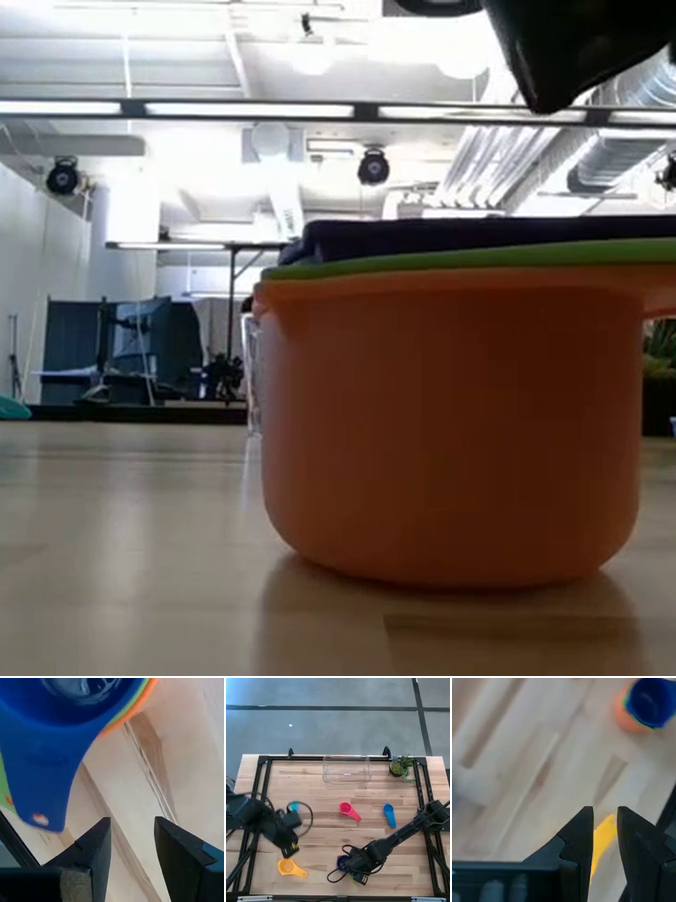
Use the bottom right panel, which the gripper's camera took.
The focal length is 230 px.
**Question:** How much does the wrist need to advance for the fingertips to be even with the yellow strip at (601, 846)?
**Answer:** approx. 19.4 centimeters

